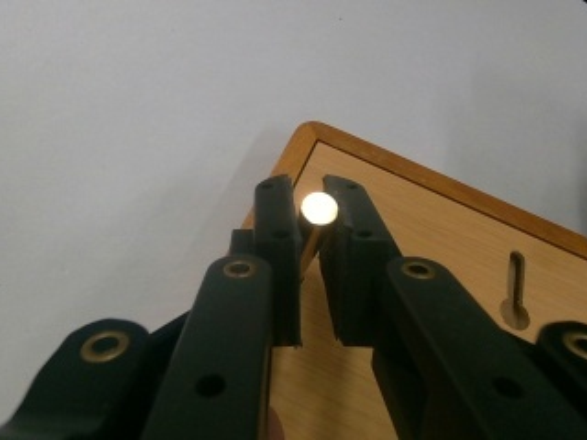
> distance camera the point at x=132, y=187
Report lengths in m. A rough figure will do.
0.13 meters from the camera.
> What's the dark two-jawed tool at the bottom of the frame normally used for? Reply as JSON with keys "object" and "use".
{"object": "gripper", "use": "grasping and holding objects"}
> Ranking the point at x=360, y=136 and the point at x=520, y=288 by distance from the camera, which comes out farther?
The point at x=360, y=136 is deeper.
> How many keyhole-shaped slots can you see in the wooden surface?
Just one
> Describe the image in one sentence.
A dark two-fingered gripper holds a thin peg with a bright round end above a wooden board with a raised rim, which sits on a plain pale surface.
> Is the point at x=540, y=206 further away from the camera than the small peg at pixel x=316, y=209? Yes or no?
Yes.
> Guess how far the point at x=182, y=90 is from the lens. Report lengths in m. A rough figure will do.
0.16 meters or so.
